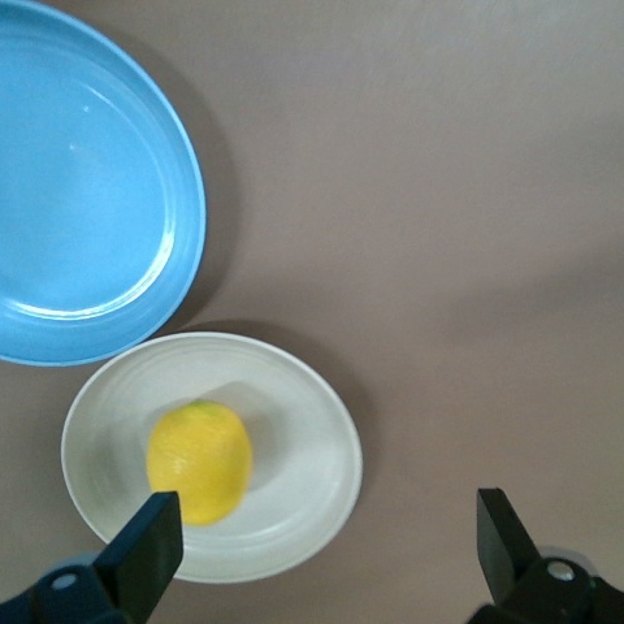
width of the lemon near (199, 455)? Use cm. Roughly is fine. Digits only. 6
